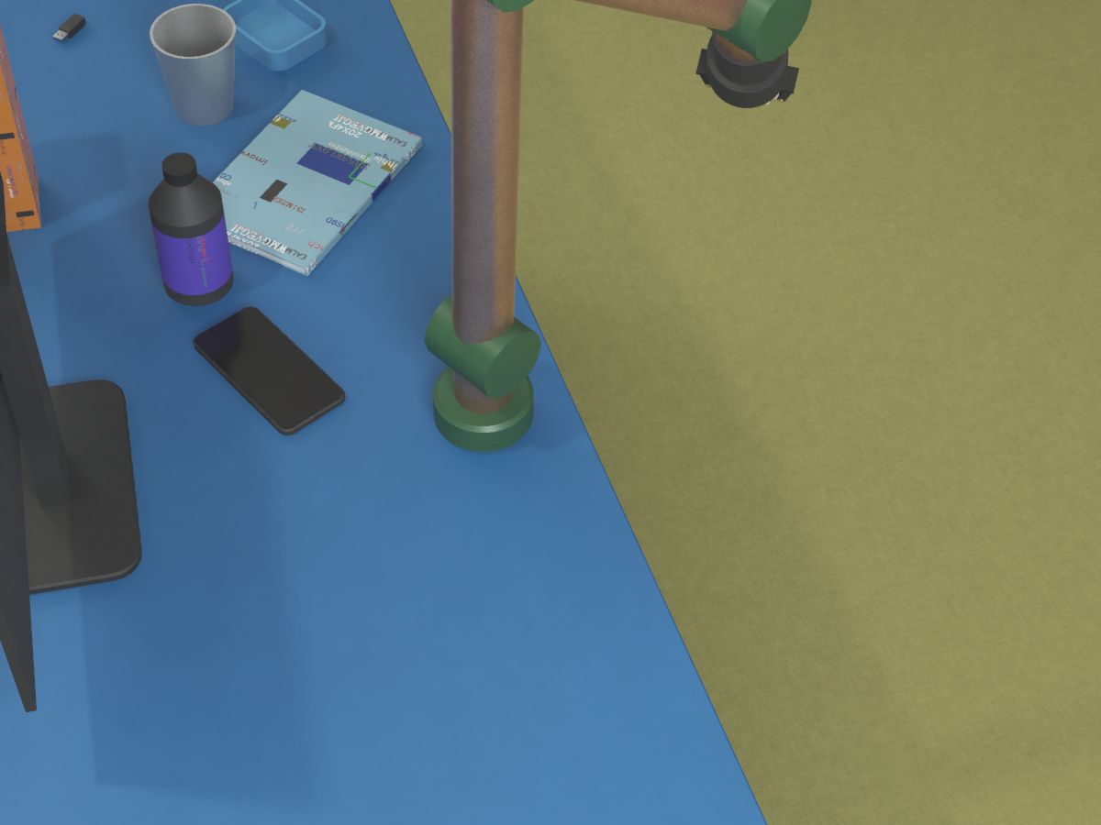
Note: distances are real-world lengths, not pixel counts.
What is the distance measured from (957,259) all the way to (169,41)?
155.6cm

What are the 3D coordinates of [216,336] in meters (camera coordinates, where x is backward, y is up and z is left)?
(-1.820, 0.069, 0.306)

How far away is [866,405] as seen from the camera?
2954 millimetres

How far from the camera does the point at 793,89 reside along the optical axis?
172.6 centimetres

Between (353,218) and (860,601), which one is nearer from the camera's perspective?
(353,218)

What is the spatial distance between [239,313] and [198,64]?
27.3 centimetres

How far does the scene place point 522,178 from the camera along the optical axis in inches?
128.00

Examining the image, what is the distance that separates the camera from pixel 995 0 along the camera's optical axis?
356.9cm

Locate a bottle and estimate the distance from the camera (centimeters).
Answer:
(190, 234), 178.2 centimeters

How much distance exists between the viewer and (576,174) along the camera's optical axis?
3.259m

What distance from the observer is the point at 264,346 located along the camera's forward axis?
1813 mm

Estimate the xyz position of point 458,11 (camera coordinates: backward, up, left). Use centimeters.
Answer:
(-141.3, 28.6, 6.6)

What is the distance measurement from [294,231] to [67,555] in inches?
16.36

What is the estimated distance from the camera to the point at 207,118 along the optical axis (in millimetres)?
2005

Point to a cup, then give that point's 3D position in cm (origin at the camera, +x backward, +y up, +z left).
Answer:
(197,60), at (-193.3, 34.3, 34.4)

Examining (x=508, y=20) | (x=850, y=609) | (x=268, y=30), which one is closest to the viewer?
(x=508, y=20)

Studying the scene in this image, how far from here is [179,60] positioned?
1932mm

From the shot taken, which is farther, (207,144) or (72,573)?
(207,144)

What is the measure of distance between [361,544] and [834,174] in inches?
70.08
